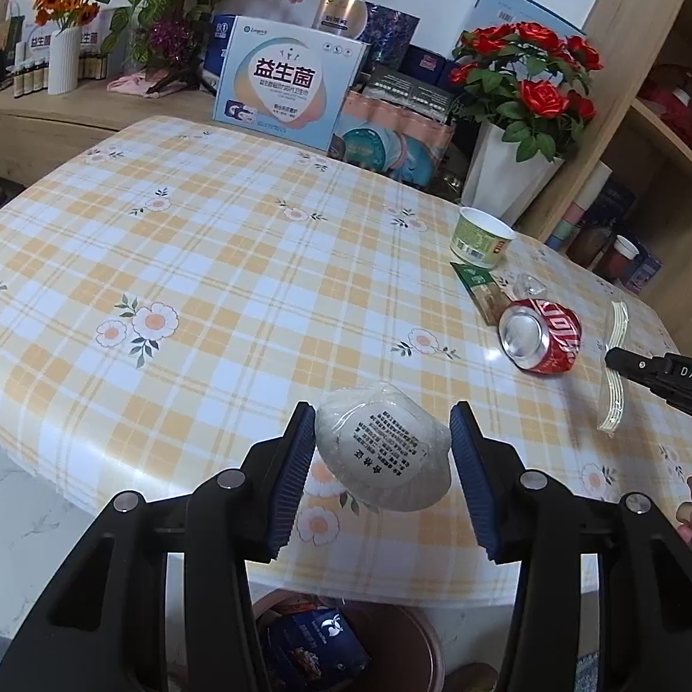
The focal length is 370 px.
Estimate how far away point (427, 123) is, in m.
0.560
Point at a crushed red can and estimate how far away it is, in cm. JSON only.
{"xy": [540, 334], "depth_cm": 35.1}
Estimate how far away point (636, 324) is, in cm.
61.3
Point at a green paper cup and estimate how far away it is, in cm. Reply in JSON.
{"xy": [480, 239], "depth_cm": 45.6}
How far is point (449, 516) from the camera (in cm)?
23.1
